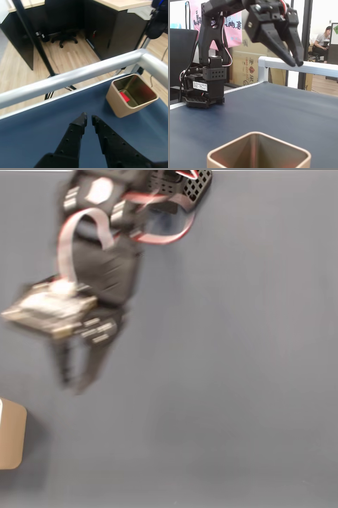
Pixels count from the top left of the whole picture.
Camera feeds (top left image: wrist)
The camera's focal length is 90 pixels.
Query: the depth at the spot at (11, 143) in inches? Round it. Tell me briefly.
Result: Looks like 9 in.
Query: the depth at the spot at (130, 80) in inches? Round it. Tell me briefly.
Result: Looks like 11 in.
Query: the depth at the spot at (100, 154) in inches? Round it. Tell me briefly.
Result: Looks like 9 in.
Query: the depth at the spot at (28, 137) in inches? Round it. Tell me briefly.
Result: Looks like 10 in.
Query: the depth at the spot at (50, 151) in inches? Round it. Tell me briefly.
Result: Looks like 9 in.
